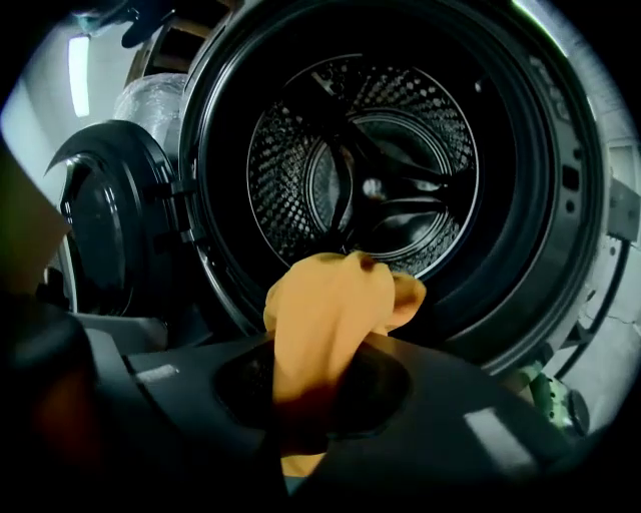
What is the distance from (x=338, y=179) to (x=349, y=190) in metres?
0.066

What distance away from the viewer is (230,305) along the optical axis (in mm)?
235

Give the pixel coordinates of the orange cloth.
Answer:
(331,301)

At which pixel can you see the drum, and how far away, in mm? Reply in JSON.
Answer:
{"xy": [372, 171], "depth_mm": 479}

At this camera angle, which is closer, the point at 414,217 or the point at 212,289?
the point at 212,289

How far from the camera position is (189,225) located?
0.689 feet

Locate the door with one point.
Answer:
(109,219)

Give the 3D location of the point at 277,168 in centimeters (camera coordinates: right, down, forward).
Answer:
(-12.8, -26.1, 42.3)

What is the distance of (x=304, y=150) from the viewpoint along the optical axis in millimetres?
469

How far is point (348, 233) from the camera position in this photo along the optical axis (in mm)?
583

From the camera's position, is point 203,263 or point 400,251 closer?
point 203,263

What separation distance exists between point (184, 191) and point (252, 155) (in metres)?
0.214

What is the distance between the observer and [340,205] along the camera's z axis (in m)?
0.535

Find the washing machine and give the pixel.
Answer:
[542, 200]

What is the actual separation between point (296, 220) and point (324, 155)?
270 millimetres

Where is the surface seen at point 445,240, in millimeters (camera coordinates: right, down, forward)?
(394, -38, 391)

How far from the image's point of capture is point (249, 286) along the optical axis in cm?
20.5

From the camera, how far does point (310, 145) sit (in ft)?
1.544

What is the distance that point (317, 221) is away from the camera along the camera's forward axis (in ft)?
1.978

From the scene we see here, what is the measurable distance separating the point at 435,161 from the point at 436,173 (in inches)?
1.54
